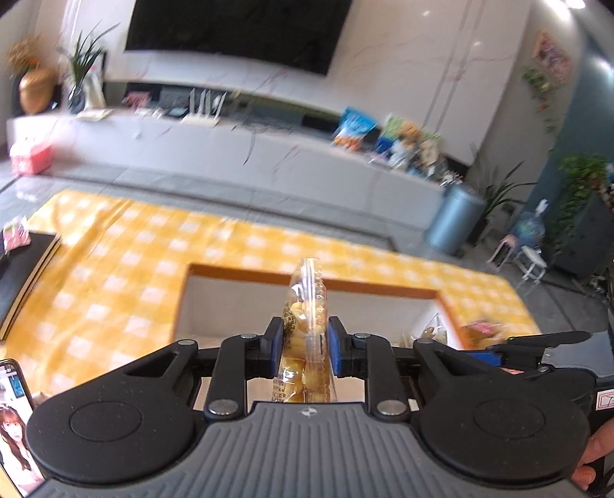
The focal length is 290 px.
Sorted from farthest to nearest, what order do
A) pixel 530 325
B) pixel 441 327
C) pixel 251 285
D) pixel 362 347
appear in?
pixel 530 325, pixel 441 327, pixel 251 285, pixel 362 347

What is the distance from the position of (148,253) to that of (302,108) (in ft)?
4.628

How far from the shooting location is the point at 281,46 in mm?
1185

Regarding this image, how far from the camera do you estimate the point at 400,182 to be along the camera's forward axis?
154.3cm

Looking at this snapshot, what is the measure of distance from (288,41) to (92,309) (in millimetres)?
1481

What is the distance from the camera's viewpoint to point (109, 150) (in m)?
1.287

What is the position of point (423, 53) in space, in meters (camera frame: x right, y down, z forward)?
(0.676, -1.198, 1.264)

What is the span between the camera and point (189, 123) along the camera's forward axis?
127.4 centimetres

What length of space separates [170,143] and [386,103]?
4.080 feet

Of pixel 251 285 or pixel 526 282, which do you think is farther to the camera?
pixel 526 282

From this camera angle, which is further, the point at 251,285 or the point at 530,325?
the point at 530,325

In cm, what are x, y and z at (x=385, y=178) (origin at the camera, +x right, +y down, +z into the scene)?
(42.8, -44.1, 152.6)

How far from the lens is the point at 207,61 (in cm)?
126.3

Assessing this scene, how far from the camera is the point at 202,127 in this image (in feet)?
4.225

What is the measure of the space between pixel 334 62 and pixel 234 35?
566 mm

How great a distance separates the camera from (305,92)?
1.430m

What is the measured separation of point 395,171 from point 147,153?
4.632 ft

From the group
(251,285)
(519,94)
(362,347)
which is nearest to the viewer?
(362,347)

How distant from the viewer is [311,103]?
1475 mm

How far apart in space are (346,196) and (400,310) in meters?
1.317

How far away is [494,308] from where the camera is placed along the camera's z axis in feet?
1.788

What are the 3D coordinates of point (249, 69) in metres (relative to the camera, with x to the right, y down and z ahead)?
(-0.330, -1.047, 1.323)

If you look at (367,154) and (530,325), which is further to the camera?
(367,154)
